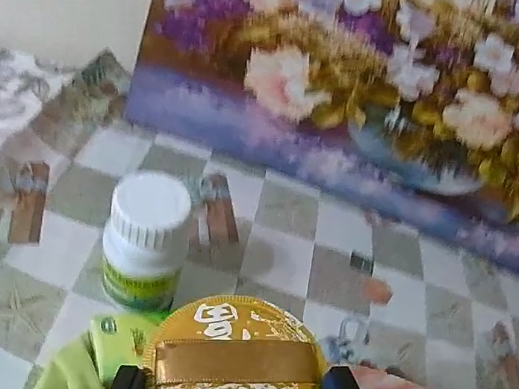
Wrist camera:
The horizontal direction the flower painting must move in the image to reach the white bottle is left.
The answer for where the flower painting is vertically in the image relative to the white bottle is up.
